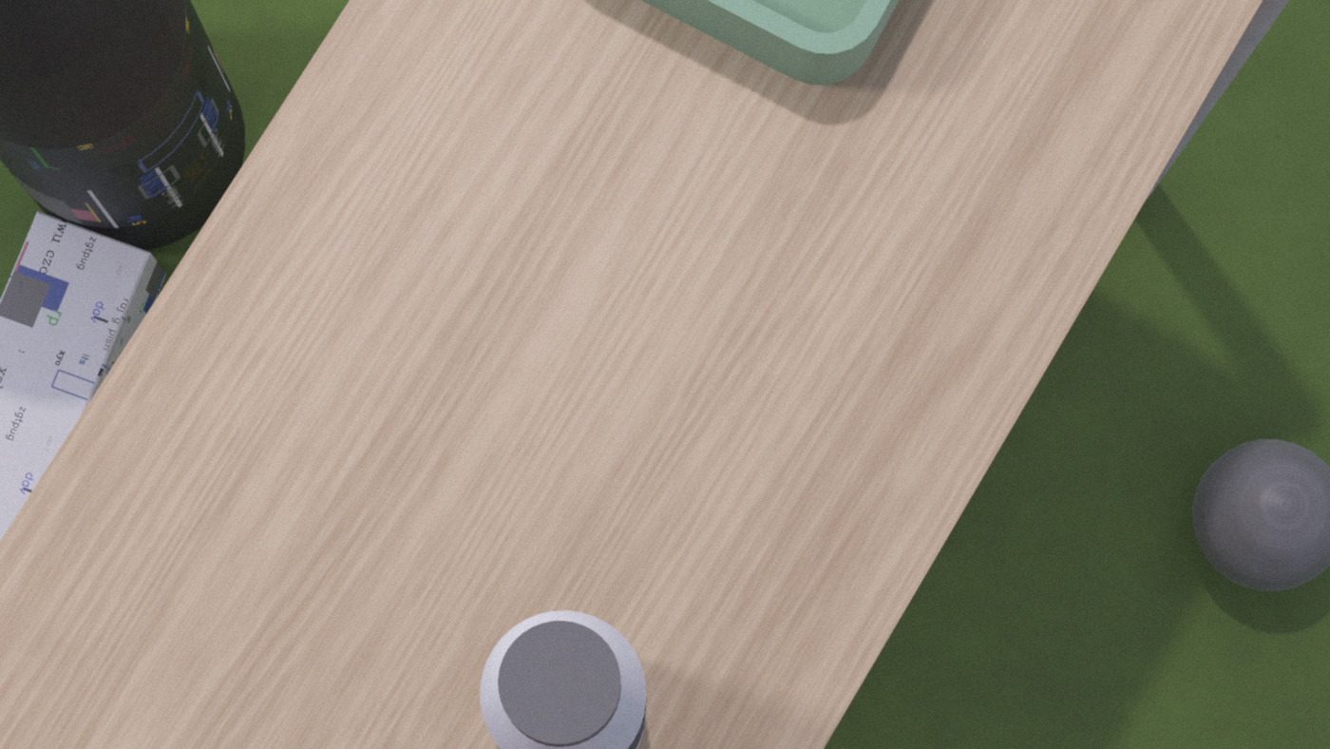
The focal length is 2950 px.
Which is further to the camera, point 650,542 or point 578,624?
point 650,542

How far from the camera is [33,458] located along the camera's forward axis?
1.09 metres

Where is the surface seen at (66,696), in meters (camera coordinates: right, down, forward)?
(-0.170, 0.091, 0.837)

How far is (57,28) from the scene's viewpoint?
903 mm

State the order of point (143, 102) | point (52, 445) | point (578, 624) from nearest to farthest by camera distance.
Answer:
1. point (578, 624)
2. point (143, 102)
3. point (52, 445)

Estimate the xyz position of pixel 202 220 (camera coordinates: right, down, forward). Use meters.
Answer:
(-0.179, -0.060, 1.140)

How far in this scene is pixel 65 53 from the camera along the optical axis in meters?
0.91

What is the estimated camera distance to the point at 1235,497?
3.540 ft

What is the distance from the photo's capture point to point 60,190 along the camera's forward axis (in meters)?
1.05

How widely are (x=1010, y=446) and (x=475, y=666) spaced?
352 mm

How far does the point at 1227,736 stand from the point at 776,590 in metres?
0.33

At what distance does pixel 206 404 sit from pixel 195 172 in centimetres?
25.2

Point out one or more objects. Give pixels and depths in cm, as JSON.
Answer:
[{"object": "bottle", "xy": [563, 685], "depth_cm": 71.8}]

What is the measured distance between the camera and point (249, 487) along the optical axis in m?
0.85

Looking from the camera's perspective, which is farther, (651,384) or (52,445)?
(52,445)

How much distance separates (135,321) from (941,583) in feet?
1.06

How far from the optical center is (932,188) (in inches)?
34.10

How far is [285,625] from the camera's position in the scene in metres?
0.84
